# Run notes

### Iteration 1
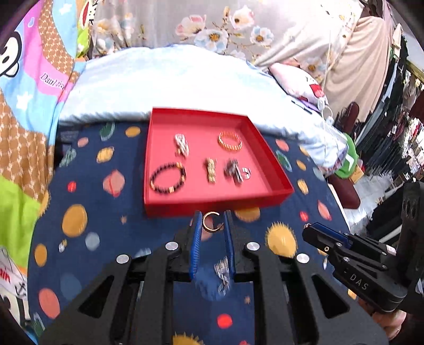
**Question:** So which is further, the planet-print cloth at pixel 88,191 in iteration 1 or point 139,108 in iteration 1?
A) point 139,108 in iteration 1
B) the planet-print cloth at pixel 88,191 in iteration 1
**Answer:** A)

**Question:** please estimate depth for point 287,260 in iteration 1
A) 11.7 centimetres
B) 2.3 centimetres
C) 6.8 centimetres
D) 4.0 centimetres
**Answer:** C)


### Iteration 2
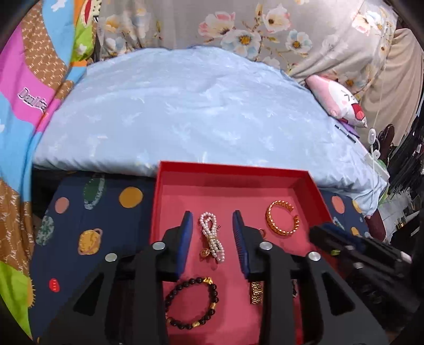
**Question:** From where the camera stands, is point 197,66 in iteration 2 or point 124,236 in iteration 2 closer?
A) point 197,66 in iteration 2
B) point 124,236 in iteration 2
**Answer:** B)

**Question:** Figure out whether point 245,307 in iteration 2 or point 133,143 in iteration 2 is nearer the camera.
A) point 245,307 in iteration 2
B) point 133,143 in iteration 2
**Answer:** A)

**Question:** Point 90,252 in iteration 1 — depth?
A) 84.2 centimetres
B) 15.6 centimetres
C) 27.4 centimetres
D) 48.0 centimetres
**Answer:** B)

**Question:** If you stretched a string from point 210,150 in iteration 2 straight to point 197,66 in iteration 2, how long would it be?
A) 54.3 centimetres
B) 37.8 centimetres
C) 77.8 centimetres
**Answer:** A)

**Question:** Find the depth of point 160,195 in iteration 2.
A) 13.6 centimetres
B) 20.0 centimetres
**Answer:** B)

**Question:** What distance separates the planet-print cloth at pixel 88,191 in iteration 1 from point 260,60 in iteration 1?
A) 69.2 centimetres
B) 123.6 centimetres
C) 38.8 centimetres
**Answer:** B)

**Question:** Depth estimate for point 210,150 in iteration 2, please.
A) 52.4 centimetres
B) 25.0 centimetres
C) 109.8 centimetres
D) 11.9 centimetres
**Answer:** B)

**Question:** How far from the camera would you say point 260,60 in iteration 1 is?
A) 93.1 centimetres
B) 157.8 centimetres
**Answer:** A)

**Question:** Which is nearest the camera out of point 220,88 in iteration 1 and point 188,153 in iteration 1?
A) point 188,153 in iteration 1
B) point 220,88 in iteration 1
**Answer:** A)

